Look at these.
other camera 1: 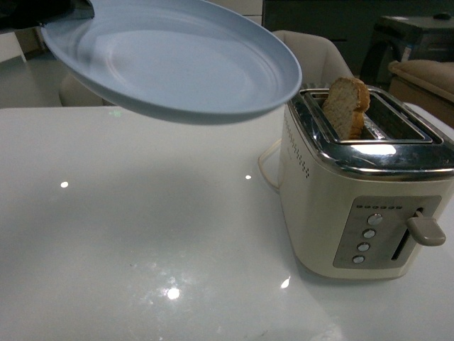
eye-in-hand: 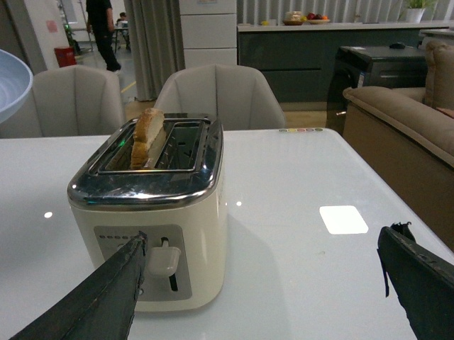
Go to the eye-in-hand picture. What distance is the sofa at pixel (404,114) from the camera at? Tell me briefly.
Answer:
120 centimeters.
